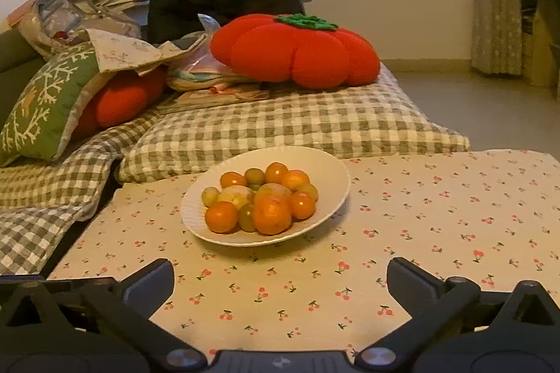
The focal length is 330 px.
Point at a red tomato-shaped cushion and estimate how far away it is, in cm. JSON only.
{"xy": [306, 49], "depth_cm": 57.9}
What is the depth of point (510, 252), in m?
0.297
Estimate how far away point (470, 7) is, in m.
1.864
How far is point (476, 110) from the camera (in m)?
1.536
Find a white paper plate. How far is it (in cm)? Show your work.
Pixel: (328, 173)
Endpoints: (181, 216), (349, 176)
Size in pixels = √((349 - 181)² + (216 - 176)²) = 173 px
Actual size ≈ 21.1 cm
Distance from the camera = focal length × actual size / size in pixels = 330 × 21.1 / 173 = 40.2 cm
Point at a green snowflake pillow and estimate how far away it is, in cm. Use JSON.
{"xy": [39, 125], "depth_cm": 52.8}
